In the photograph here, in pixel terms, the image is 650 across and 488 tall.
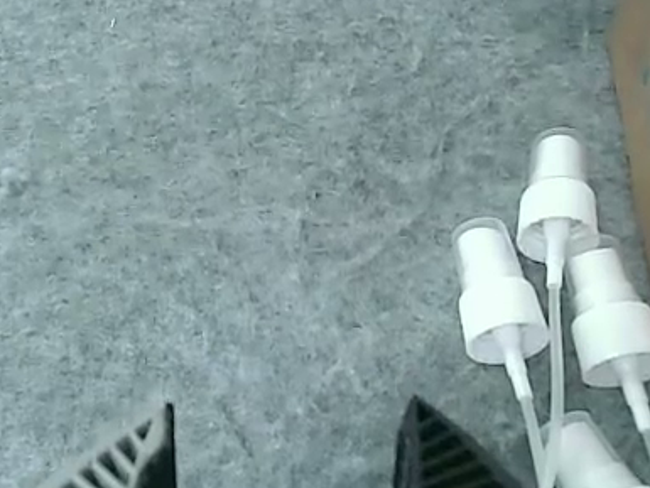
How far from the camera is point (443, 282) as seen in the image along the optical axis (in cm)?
22.0

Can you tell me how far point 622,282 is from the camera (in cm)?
21.0

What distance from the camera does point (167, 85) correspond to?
258 mm

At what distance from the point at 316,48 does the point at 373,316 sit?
99mm

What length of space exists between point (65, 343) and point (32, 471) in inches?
1.47

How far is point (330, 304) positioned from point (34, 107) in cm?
12.5

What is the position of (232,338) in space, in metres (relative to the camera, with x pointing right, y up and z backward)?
(-0.026, -0.027, -0.214)

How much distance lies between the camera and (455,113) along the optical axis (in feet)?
0.81

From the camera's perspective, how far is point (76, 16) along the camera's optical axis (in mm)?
275

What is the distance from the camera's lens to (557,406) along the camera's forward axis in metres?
0.20

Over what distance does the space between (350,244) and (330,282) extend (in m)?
0.01

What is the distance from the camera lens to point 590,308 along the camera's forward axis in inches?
8.17

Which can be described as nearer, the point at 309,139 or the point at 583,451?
the point at 583,451

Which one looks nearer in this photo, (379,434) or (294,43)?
(379,434)

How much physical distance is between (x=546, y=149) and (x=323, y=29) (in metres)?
0.09

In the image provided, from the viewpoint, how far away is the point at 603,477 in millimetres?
181

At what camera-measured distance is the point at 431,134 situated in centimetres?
24.3

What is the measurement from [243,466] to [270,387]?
0.02 metres

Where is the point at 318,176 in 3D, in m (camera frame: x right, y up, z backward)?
(-0.002, 0.021, -0.238)

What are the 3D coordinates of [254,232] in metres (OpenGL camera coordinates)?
(-0.021, 0.004, -0.230)
